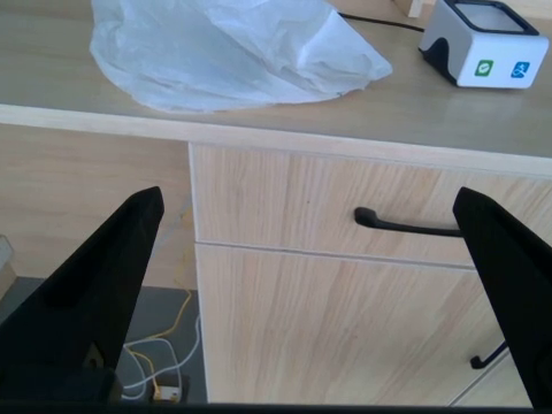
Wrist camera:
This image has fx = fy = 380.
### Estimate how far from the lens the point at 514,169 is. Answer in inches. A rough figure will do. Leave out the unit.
12

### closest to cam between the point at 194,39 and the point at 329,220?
point at 194,39

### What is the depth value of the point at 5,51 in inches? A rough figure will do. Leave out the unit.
16

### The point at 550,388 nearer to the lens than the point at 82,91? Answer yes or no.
Yes.

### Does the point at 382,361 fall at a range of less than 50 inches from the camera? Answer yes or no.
Yes.

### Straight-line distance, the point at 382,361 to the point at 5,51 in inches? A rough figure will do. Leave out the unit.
24

